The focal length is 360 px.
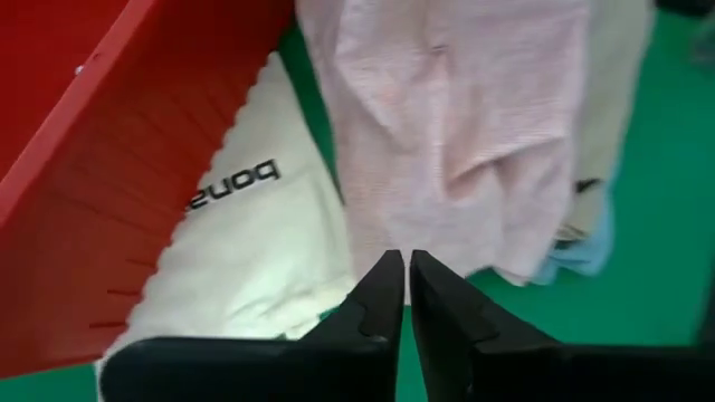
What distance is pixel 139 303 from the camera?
0.379m

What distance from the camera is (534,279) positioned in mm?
351

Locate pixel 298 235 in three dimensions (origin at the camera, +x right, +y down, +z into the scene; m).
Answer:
(-0.067, 0.033, 0.395)

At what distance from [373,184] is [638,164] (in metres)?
0.314

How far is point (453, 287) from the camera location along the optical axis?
7.9cm

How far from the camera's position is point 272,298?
373mm

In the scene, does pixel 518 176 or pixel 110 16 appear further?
pixel 110 16

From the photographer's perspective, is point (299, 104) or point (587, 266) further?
point (299, 104)

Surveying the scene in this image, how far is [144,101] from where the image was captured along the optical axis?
0.949ft

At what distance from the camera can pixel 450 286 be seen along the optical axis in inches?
3.13

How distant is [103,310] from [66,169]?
0.159m

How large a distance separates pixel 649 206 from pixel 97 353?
0.588m

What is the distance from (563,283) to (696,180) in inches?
7.64

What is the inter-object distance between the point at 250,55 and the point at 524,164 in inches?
12.99

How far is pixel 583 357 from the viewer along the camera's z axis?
0.034 metres

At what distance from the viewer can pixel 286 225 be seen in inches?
15.73

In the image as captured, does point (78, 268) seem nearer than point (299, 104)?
Yes

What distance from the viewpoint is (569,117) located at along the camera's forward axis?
302 mm

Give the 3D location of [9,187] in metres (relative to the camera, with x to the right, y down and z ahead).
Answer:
(-0.201, -0.010, 0.205)

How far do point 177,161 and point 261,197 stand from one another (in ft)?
0.311

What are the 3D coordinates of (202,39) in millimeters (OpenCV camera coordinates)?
(-146, -153, 333)
